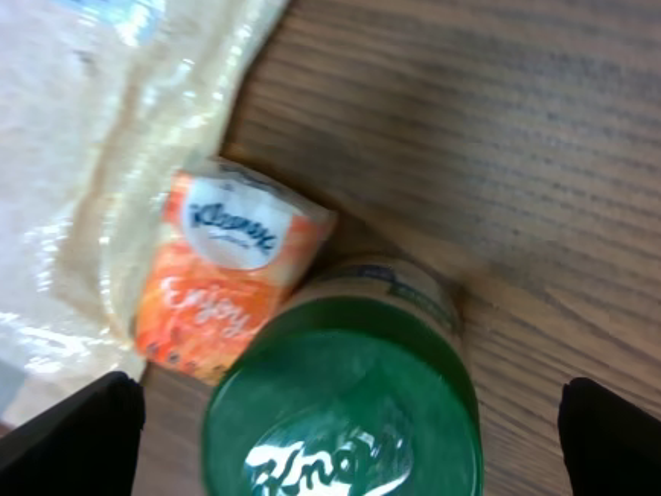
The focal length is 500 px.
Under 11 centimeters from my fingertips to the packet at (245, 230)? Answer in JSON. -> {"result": true}
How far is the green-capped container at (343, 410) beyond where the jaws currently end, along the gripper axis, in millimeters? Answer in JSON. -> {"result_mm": 9}
